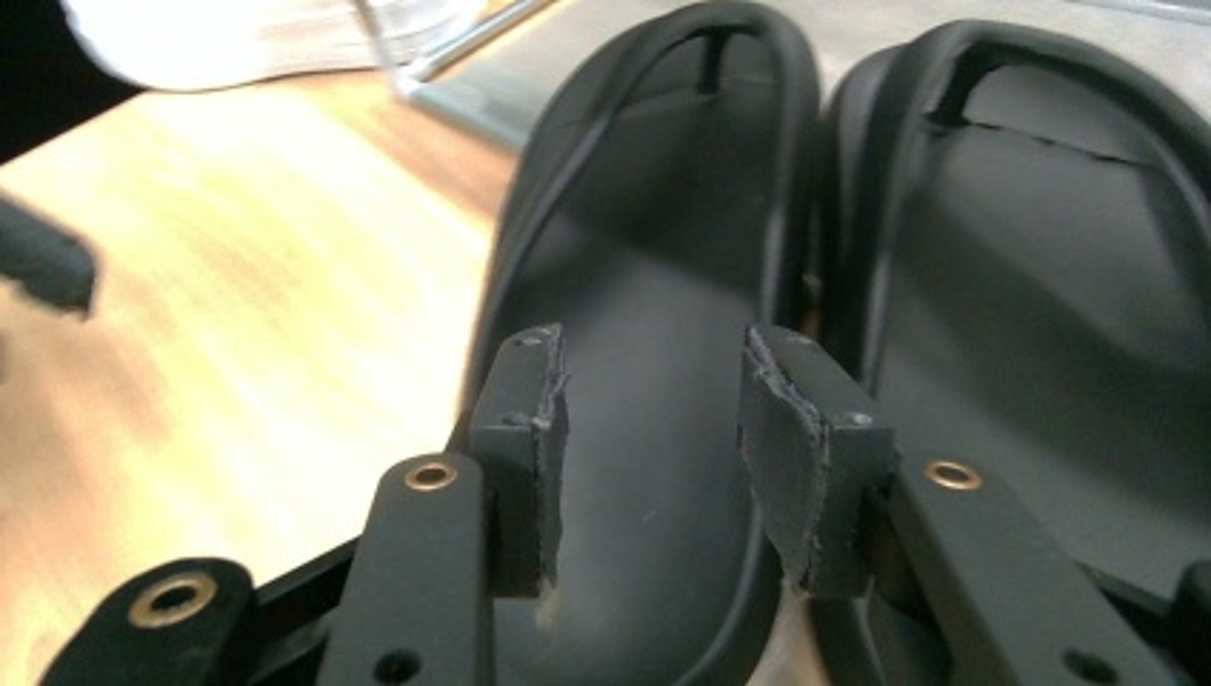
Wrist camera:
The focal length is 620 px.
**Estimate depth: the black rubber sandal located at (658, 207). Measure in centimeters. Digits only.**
20.7

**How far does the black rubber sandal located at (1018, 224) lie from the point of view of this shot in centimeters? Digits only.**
20.3

